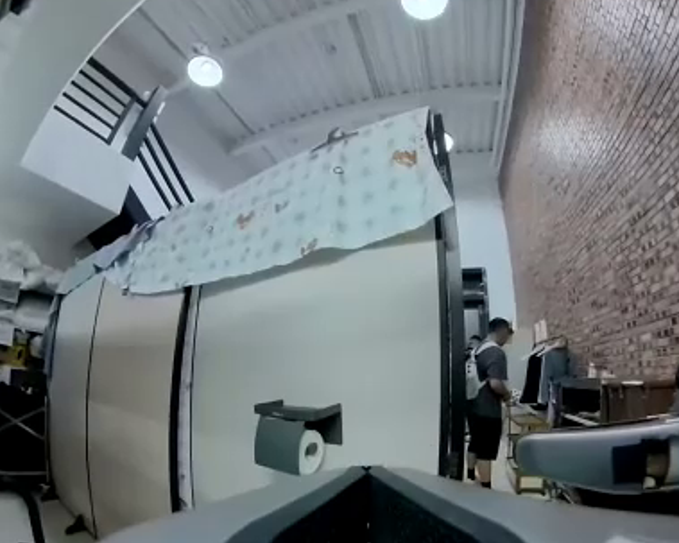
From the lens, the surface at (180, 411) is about 83 cm away.
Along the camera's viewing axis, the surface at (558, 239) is 281 cm out.
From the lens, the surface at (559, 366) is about 218 cm away.
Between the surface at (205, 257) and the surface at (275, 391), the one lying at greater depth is the surface at (205, 257).
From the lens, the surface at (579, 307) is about 225 cm away.
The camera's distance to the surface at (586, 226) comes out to 215 cm.
